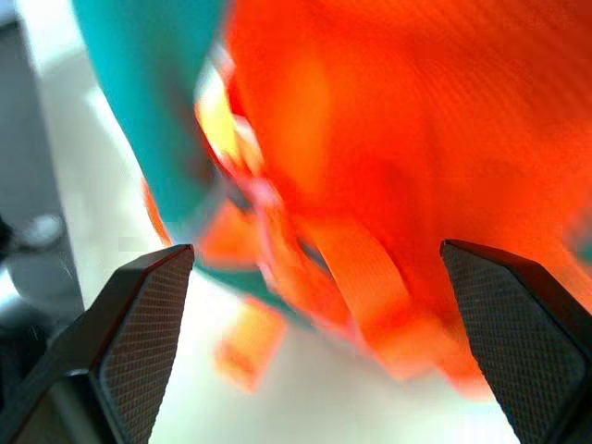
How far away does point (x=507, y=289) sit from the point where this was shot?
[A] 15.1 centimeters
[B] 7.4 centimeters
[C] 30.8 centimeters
[B]
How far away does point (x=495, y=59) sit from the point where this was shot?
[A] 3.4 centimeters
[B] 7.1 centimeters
[B]
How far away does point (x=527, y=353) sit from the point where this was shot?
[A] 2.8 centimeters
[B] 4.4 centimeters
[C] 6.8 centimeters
[C]
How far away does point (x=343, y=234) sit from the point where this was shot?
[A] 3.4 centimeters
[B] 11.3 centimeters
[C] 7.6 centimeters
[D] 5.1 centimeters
[B]
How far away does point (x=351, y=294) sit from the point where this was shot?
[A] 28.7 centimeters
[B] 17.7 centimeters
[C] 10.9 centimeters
[C]
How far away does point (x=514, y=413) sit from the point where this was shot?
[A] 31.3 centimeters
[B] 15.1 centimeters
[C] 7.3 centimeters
[C]
